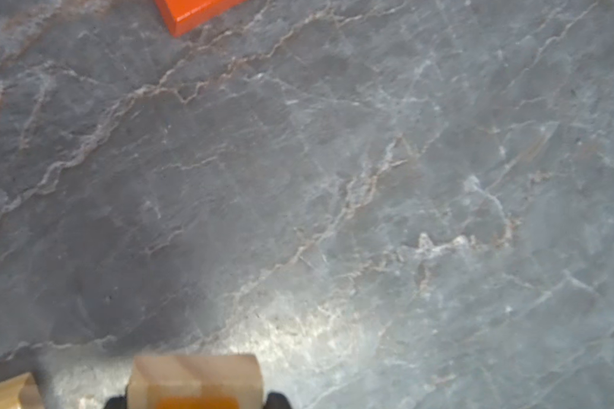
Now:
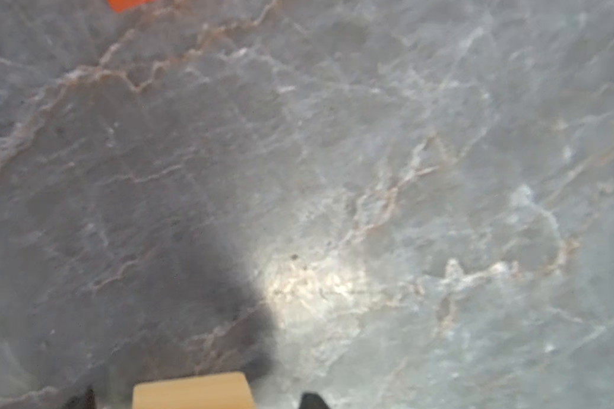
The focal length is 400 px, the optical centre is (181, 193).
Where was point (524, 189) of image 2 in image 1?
[473, 178]
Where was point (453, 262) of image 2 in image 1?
[424, 235]
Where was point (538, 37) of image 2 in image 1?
[470, 67]
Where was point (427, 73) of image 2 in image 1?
[392, 92]
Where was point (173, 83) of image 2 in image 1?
[210, 98]
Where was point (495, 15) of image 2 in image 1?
[437, 51]
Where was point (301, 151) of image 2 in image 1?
[304, 147]
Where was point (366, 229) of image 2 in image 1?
[355, 208]
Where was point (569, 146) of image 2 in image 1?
[502, 145]
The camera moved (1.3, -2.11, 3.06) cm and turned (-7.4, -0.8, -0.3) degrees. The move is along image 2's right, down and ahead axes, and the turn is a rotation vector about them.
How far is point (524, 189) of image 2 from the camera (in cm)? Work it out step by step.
Same point in image 1: (473, 178)
Lens distortion: small
Corrected for the turn = (473, 178) rotated by (7.4, 0.8, 0.3) degrees = (486, 127)
Disparity in y = 127 - 189 = -62 px
Pixels from centre = 127 - 193 = -66 px
Depth = (focal length · move down - pixels from centre · move ahead) / disparity = (400 · (-2.11) - (-66) · 3.06) / (-62) = (-844 - (-201.96)) / (-62) = -642.04 / (-62) = 10.4 cm
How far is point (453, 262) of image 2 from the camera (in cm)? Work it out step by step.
Same point in image 1: (424, 235)
Lens distortion: small
Corrected for the turn = (424, 235) rotated by (7.4, 0.8, 0.3) degrees = (430, 185)
Disparity in y = 185 - 262 = -77 px
Pixels from centre = 185 - 193 = -8 px
Depth = (focal length · move down - pixels from centre · move ahead) / disparity = (400 · (-2.11) - (-8) · 3.06) / (-77) = (-844 - (-24.48)) / (-77) = -819.52 / (-77) = 10.6 cm
